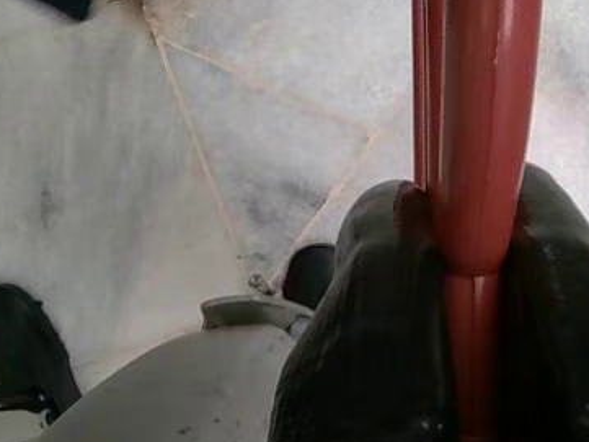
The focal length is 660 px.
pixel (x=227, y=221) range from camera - 64.5 cm
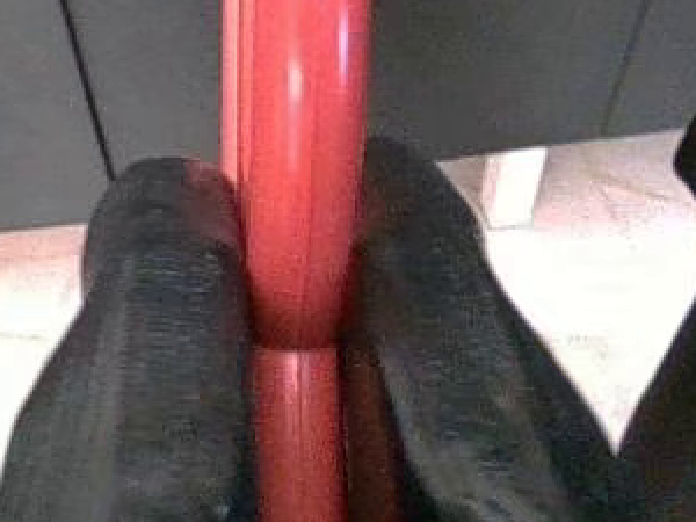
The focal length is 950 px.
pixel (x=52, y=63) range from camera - 56.7 cm
